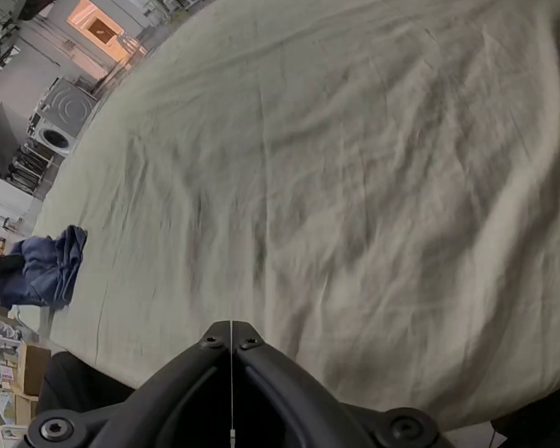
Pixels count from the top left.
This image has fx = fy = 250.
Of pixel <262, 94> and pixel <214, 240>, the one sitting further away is pixel <262, 94>.
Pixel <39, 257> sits 13 inches from the camera.
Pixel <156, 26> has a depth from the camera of 178 inches.
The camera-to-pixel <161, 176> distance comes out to 11 inches.
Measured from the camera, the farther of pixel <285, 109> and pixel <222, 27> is pixel <222, 27>.
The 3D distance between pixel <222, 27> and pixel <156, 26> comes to 263 inches.
